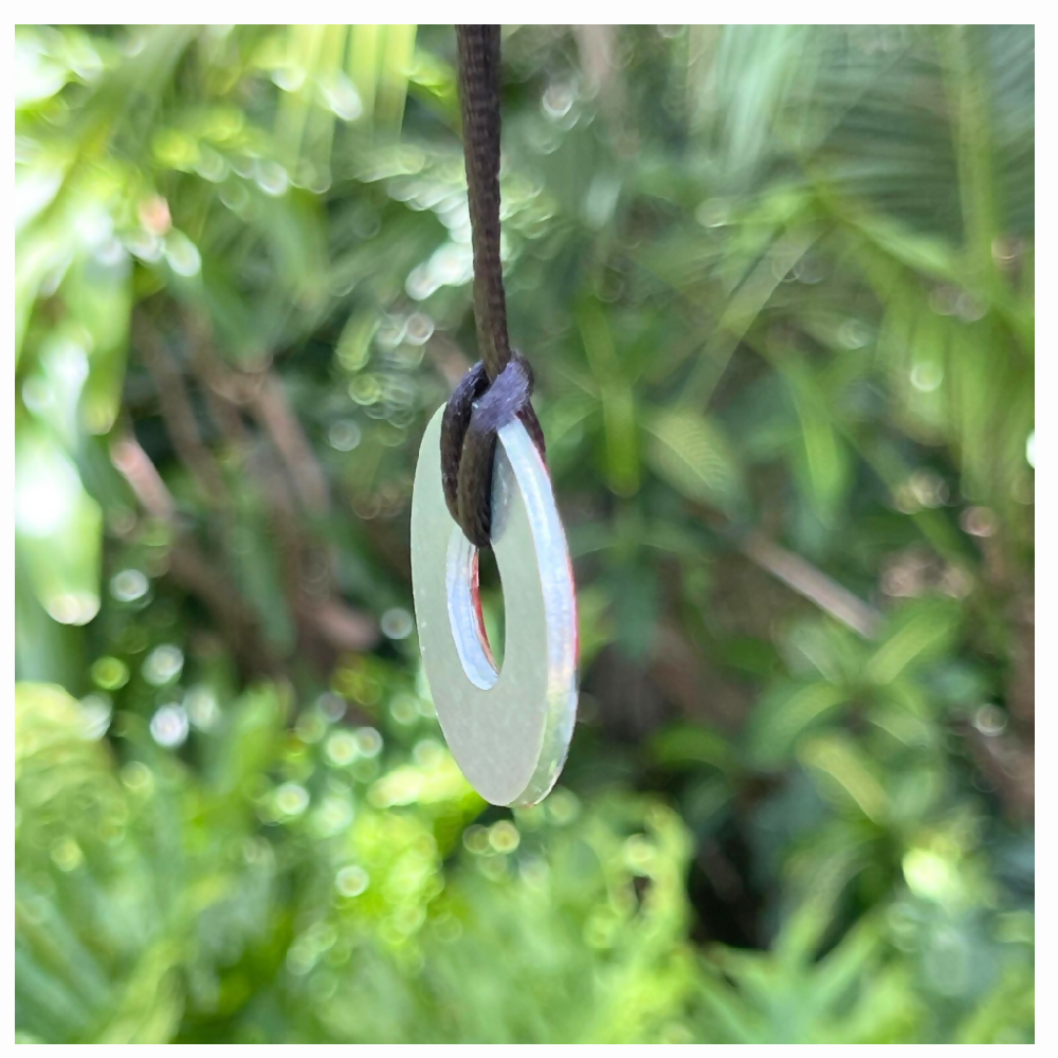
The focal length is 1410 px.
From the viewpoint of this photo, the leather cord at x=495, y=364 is 4.2 inches away.
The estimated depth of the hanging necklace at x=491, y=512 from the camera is 4.1 inches.
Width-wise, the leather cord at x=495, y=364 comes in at 0.1 inches.
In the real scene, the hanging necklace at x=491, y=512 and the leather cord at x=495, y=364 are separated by 0.5 inches, point to point.
